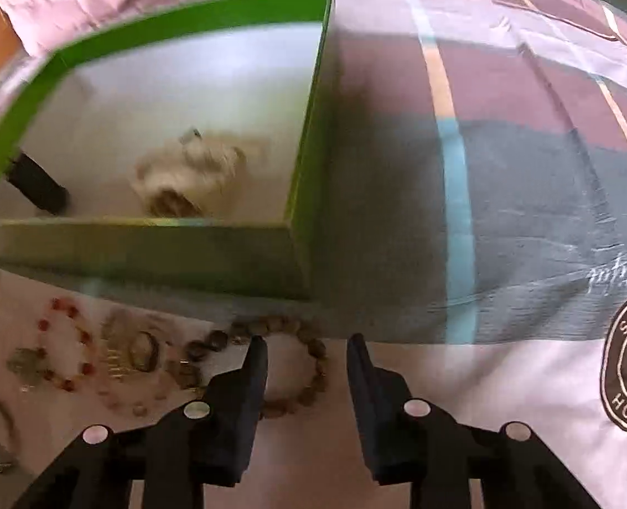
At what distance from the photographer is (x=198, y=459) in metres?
0.061

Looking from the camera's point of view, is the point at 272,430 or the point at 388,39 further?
the point at 388,39

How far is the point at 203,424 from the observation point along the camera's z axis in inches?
2.77

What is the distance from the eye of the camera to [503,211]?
18.0cm

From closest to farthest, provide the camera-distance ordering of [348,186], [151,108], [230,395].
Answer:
[230,395]
[348,186]
[151,108]

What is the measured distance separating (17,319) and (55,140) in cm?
18.4

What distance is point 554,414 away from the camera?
0.418 feet

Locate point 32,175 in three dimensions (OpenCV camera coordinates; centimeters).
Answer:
(-18.6, -5.3, 16.5)

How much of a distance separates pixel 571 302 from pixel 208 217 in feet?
0.689

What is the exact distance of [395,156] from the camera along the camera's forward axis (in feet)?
0.670

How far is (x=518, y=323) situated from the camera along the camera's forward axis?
0.151 meters

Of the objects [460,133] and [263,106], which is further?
[263,106]

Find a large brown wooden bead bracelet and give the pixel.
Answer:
(312, 353)

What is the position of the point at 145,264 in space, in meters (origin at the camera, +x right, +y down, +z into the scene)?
(-0.080, 0.005, 0.150)

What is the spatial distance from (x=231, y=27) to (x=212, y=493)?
1.031ft

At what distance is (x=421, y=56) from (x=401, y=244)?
191 mm

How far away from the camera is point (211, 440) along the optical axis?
67 millimetres

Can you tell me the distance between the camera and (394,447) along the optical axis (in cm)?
6.7
